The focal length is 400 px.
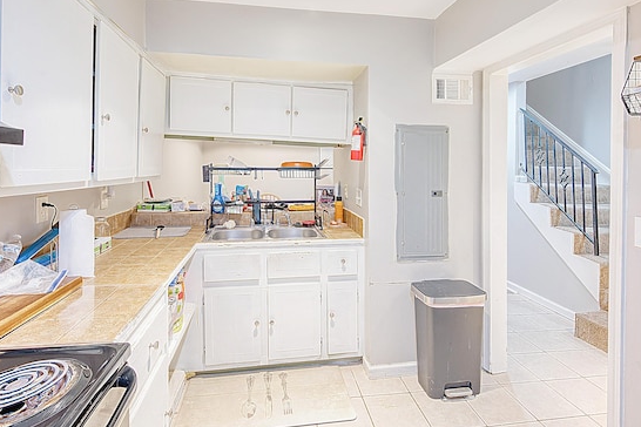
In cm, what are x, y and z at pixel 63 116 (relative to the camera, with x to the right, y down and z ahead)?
(-97, -37, 153)

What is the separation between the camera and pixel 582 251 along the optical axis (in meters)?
3.82

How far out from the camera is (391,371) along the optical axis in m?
2.77

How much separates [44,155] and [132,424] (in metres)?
0.96

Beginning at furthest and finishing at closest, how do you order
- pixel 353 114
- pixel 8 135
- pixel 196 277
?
1. pixel 353 114
2. pixel 196 277
3. pixel 8 135

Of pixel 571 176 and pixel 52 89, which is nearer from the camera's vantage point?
pixel 52 89

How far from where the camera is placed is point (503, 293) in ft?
9.24

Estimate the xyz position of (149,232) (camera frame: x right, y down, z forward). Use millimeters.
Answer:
(-1248, 142, 2934)

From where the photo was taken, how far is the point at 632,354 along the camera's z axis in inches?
64.6

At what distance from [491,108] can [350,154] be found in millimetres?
1059

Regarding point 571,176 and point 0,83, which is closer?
point 0,83

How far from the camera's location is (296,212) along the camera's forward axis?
3517 mm

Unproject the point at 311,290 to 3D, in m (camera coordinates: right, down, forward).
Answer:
(-0.06, 0.54, 2.79)

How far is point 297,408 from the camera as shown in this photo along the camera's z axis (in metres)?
2.36

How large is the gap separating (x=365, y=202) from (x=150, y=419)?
1.84 metres

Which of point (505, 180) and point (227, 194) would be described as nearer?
point (505, 180)

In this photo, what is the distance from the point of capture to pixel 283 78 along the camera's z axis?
3.03 m

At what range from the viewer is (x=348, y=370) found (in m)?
2.85

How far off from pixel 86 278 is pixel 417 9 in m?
2.47

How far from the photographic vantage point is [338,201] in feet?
11.5

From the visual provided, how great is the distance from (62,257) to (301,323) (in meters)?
1.53

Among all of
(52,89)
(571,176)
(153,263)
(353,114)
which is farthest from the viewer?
(571,176)

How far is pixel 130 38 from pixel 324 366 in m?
2.41
